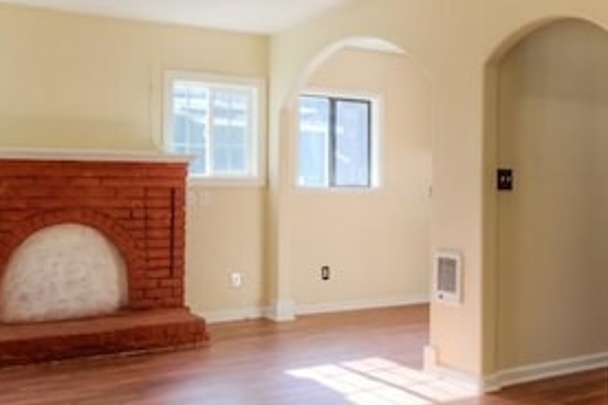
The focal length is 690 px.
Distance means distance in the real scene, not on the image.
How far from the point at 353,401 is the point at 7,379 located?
209 centimetres

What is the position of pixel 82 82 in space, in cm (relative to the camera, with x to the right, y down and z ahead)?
(-174, -94, 536)

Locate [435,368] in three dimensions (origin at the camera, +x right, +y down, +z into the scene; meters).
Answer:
(0.81, 1.04, 4.30)

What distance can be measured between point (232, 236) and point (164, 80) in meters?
1.46

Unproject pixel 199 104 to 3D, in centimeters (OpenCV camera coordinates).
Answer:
(-91, -84, 592)

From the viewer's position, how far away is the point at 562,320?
14.3 ft

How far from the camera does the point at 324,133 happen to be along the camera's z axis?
6.67 meters

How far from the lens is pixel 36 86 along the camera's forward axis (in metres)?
5.19

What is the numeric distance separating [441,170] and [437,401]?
137 cm

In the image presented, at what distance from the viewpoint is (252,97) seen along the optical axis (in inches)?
241

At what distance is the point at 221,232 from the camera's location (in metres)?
6.00

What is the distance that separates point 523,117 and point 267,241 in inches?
109

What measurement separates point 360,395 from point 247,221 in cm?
255

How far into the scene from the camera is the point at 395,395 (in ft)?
12.8

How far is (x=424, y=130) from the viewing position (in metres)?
7.17

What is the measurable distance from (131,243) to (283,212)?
1.41 metres

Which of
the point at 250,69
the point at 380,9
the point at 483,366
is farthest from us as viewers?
the point at 250,69

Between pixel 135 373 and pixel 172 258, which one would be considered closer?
pixel 135 373

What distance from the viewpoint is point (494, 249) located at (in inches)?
158

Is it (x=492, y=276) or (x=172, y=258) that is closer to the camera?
(x=492, y=276)

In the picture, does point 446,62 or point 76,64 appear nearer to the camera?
point 446,62

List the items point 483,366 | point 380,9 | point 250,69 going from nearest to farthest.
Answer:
point 483,366
point 380,9
point 250,69

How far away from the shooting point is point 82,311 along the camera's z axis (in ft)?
16.9
